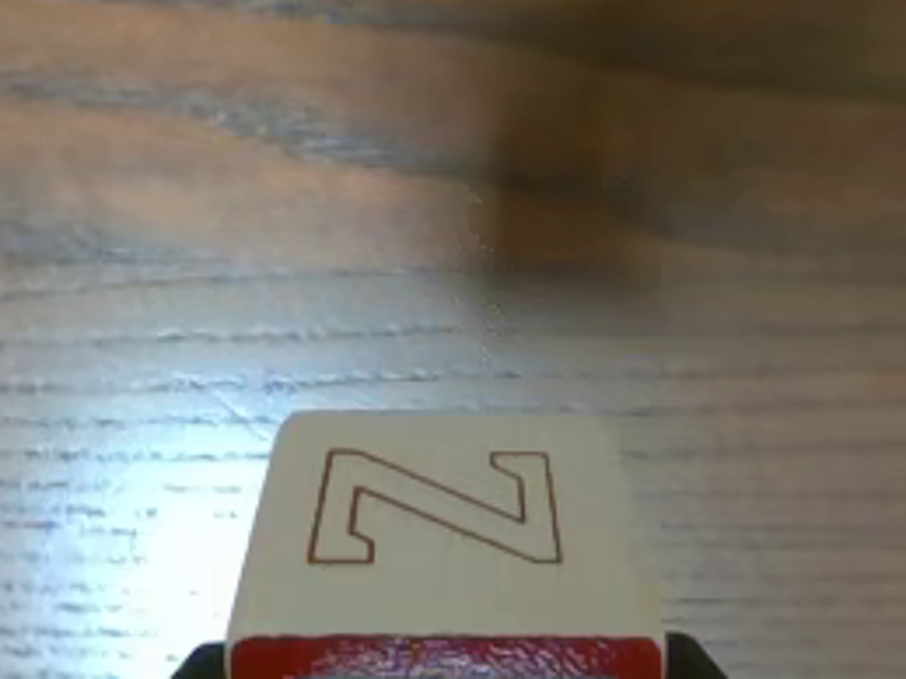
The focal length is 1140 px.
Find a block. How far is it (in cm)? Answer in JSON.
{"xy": [449, 617], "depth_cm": 7.7}
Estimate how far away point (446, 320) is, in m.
0.15
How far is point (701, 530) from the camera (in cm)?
15.3
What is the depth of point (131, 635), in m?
0.16
